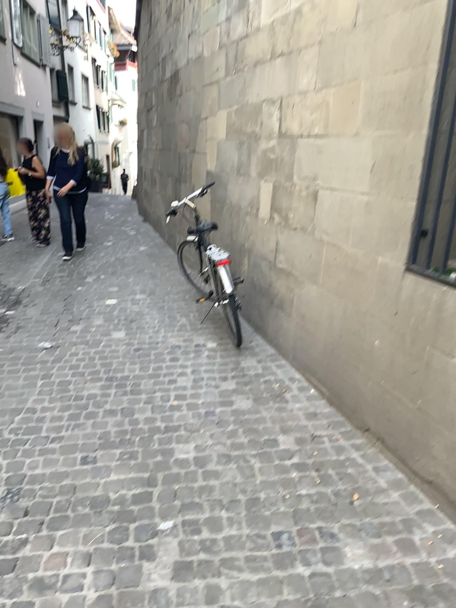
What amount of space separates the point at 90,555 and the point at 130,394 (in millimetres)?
1227

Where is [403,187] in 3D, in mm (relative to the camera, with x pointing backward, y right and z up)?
(-2354, 820, 509)

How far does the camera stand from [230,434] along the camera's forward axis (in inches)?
104

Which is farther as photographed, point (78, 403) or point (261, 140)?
point (261, 140)

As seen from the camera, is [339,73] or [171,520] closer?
[171,520]

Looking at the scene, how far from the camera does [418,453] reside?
7.56 feet

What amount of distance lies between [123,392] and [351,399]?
1353mm

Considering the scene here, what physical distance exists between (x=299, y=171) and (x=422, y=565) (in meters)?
2.37

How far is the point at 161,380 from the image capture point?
323 cm

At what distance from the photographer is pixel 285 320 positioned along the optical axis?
3.68 m

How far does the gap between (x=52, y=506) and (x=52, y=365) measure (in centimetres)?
144

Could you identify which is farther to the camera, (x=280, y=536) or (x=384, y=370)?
(x=384, y=370)

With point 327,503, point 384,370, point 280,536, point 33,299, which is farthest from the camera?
point 33,299

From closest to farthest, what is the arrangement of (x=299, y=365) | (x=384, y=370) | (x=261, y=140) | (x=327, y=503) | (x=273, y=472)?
(x=327, y=503) → (x=273, y=472) → (x=384, y=370) → (x=299, y=365) → (x=261, y=140)

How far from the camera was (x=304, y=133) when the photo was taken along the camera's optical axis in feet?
10.7

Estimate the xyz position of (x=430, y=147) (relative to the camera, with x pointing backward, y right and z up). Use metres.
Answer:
(-2.18, 0.87, 0.64)

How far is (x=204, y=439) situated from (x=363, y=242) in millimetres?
1324

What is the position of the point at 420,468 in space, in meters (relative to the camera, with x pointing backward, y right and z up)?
(-2.29, 0.87, -0.77)

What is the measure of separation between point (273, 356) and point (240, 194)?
1659 millimetres

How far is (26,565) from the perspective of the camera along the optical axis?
1.87 meters

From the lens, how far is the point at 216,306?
4.45 meters

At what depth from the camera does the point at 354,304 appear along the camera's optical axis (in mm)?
2789

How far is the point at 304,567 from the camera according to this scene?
1.84 meters
